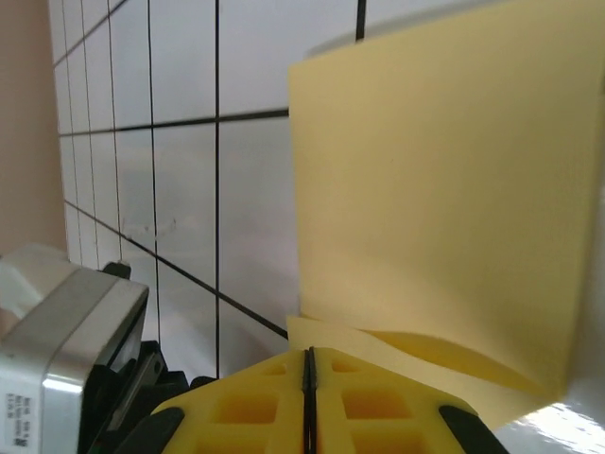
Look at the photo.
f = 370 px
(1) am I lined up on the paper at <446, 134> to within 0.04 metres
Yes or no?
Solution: No
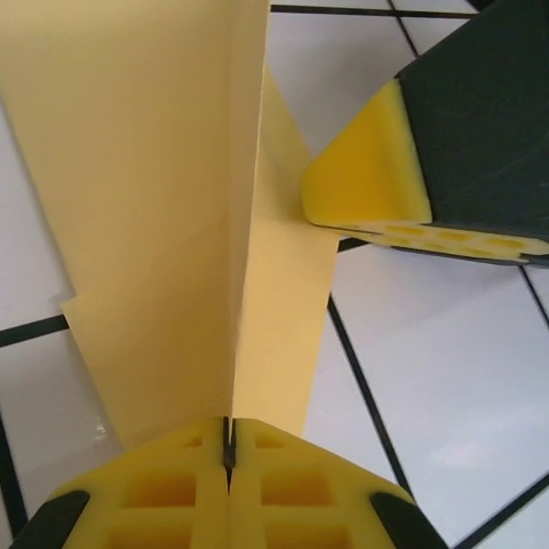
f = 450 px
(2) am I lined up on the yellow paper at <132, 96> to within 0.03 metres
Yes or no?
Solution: No
